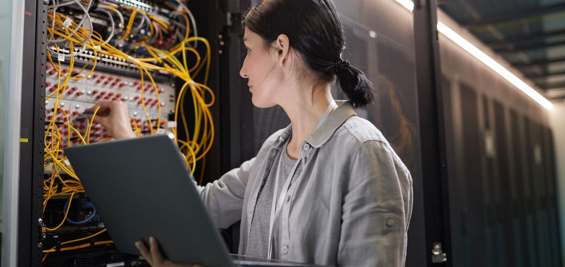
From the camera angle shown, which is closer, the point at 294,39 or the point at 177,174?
the point at 177,174

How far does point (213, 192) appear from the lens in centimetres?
143

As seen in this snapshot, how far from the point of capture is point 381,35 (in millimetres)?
1484

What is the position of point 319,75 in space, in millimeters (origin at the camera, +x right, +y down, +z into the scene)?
(113, -177, 1170)

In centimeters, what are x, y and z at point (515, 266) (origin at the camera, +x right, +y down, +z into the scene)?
(594, 339, 984)

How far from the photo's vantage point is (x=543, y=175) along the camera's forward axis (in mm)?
9938

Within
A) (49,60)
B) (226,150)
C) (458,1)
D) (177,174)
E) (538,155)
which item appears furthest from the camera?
(538,155)

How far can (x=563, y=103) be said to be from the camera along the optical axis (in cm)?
885

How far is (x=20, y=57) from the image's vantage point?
1.03 m

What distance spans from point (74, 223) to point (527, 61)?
8.25 m

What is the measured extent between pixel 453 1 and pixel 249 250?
5594 mm

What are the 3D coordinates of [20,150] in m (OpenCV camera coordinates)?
(-0.69, 0.04, 1.01)

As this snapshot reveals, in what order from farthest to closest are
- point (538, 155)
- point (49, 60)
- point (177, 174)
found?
point (538, 155)
point (49, 60)
point (177, 174)

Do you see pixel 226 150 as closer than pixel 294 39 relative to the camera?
No

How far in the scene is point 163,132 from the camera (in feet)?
5.20

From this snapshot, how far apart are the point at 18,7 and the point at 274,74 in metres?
0.72

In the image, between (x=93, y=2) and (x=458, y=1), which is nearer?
(x=93, y=2)

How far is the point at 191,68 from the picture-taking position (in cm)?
178

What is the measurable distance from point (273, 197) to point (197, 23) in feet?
3.26

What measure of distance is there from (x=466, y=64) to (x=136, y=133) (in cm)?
756

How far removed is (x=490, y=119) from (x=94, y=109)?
8.18 meters

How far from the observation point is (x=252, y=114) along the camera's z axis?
1.62 meters

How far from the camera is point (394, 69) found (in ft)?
4.85
